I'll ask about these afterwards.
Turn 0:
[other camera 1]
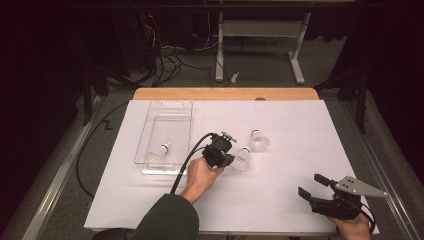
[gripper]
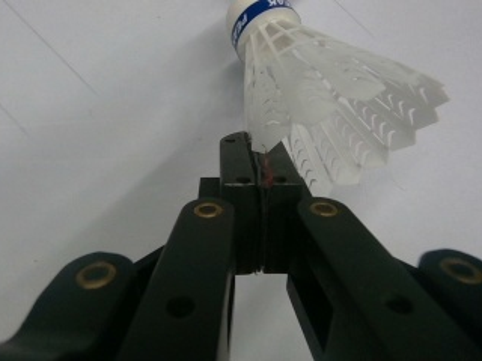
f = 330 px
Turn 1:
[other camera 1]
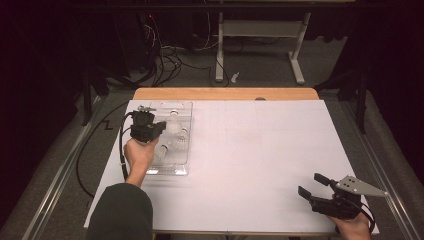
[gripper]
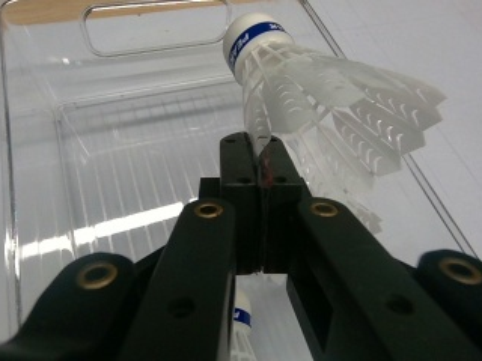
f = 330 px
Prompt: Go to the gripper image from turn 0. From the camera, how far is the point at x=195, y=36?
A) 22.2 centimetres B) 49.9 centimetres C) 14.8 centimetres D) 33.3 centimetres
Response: C

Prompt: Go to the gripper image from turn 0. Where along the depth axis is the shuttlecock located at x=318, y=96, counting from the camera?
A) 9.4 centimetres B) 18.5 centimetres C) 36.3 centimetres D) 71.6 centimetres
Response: A

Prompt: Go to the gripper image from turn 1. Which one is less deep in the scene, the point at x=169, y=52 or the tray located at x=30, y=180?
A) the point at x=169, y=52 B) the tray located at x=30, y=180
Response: B

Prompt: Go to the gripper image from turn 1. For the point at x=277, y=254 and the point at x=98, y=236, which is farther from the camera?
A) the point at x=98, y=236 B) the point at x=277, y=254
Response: A

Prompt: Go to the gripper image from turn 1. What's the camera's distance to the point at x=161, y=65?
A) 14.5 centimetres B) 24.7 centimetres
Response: B

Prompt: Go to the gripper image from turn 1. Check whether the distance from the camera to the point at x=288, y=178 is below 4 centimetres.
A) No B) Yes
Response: A

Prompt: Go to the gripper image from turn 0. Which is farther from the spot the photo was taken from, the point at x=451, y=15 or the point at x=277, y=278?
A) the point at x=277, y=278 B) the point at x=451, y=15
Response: B

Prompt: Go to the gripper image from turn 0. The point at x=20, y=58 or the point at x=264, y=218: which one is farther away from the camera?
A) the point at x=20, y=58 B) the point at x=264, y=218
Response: A

